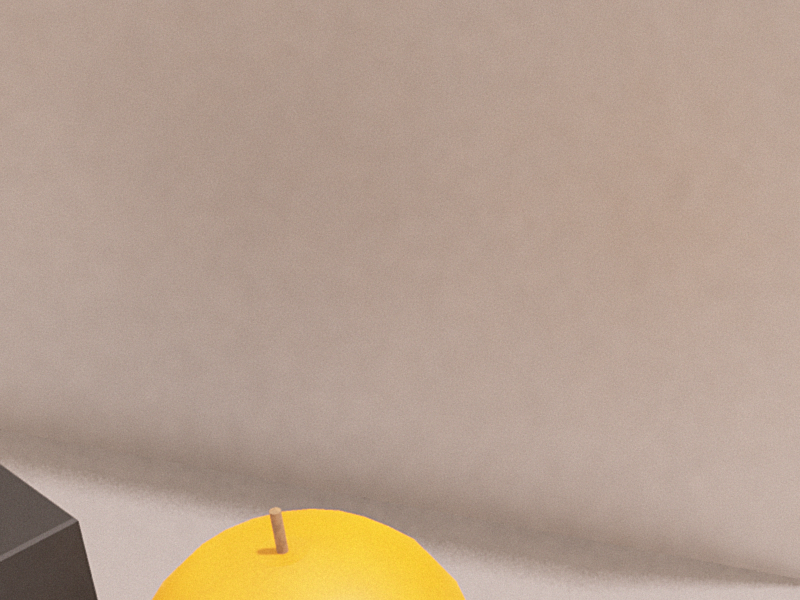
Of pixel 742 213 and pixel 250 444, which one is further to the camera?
pixel 250 444

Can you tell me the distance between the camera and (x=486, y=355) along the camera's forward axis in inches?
22.78

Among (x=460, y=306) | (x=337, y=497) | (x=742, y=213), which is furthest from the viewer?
(x=337, y=497)

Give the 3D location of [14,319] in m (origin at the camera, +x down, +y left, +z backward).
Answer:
(0.006, 0.111, -0.655)

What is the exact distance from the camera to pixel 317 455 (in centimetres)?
62.4

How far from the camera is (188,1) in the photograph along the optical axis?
0.568 meters

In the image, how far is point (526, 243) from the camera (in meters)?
0.555

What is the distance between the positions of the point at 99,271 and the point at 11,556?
14.6 centimetres

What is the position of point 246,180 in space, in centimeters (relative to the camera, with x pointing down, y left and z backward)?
(-3.1, 3.9, -58.8)

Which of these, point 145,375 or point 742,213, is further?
point 145,375

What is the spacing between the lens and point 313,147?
0.572 meters

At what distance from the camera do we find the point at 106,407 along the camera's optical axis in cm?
65.5

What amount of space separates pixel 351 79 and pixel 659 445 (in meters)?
0.118

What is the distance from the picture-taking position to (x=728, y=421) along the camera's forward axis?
0.553m

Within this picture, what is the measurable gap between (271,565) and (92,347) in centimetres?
18.5

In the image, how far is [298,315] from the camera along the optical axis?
0.602m

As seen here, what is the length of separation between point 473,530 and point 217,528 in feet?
0.233

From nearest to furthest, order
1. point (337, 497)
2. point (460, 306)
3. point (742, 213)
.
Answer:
point (742, 213) < point (460, 306) < point (337, 497)

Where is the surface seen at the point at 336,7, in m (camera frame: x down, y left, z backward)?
(-0.070, 0.015, -0.547)

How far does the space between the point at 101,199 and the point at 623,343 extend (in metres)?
0.152

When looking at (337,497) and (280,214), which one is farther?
(337,497)

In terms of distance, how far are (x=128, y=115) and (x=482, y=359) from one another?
0.113 metres

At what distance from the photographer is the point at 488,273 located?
0.565 metres
